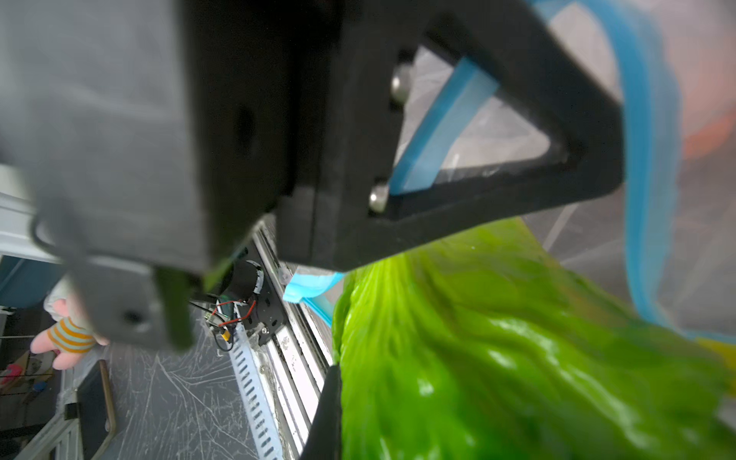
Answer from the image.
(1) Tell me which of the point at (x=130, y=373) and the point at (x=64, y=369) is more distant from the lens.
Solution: the point at (x=64, y=369)
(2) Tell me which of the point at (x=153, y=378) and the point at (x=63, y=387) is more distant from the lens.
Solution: the point at (x=63, y=387)
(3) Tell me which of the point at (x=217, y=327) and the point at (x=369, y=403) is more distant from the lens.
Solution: the point at (x=217, y=327)
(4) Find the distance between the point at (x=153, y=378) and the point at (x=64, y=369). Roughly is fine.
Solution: around 12 inches
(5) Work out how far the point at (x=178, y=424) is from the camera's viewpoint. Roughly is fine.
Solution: around 16 inches
